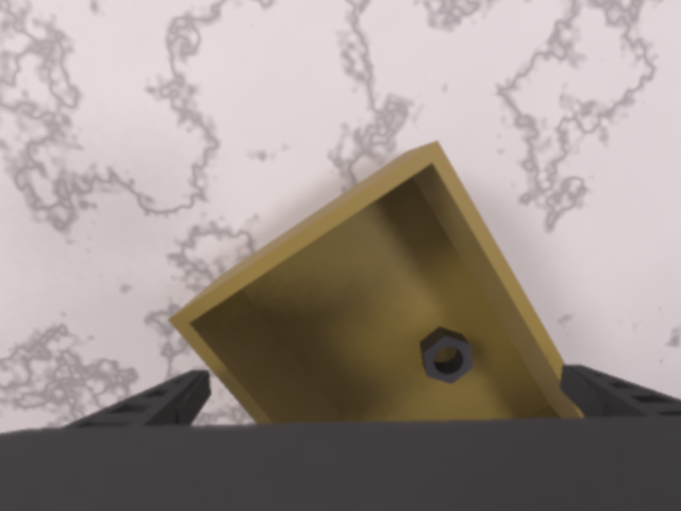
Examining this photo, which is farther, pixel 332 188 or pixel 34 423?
pixel 34 423

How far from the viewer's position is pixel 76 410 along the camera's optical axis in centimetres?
17.2

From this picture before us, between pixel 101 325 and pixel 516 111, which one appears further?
pixel 101 325

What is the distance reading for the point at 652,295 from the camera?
0.518ft

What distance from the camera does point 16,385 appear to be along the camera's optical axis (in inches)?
6.65

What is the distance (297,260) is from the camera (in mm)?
153

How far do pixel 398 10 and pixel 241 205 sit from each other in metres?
0.09

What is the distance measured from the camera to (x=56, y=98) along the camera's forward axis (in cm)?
14.4

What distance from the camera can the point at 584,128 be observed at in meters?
0.14

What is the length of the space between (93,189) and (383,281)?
0.12 m

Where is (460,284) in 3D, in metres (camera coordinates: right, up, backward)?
(0.051, -0.012, -0.154)

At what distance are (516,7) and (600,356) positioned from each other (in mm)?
152

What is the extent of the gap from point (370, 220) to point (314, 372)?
70 millimetres

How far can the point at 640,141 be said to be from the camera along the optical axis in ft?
0.47

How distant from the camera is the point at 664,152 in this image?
14.5cm

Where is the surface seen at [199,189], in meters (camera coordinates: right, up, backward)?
(-0.054, 0.025, -0.150)

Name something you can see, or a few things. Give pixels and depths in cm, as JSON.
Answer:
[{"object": "tray", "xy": [378, 311], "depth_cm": 15.7}, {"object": "nut", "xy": [451, 366], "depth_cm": 15.7}]
